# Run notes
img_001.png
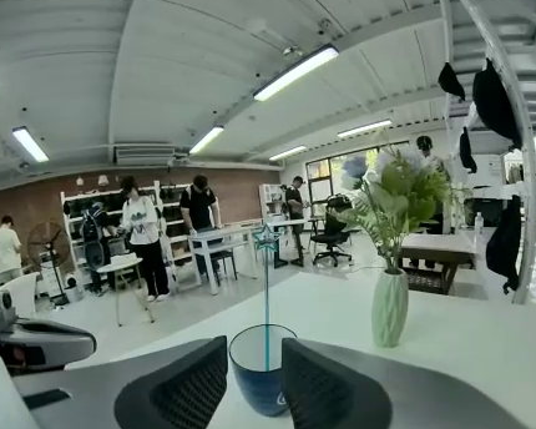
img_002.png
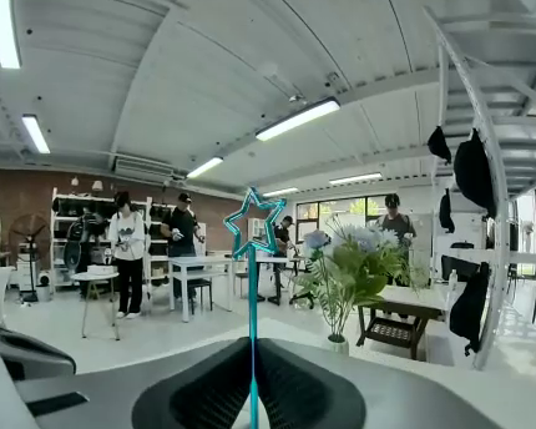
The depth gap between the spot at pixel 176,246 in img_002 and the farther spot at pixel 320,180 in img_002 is 256 cm.
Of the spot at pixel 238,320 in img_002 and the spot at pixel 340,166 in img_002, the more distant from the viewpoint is the spot at pixel 340,166 in img_002.
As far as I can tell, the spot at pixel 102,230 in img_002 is 336 cm from the camera.
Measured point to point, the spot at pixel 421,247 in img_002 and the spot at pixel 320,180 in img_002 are 339 cm apart.
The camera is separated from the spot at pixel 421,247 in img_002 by 452 cm.
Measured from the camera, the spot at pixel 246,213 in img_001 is 595 cm away.
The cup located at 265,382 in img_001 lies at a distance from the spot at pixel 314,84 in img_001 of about 404 cm.
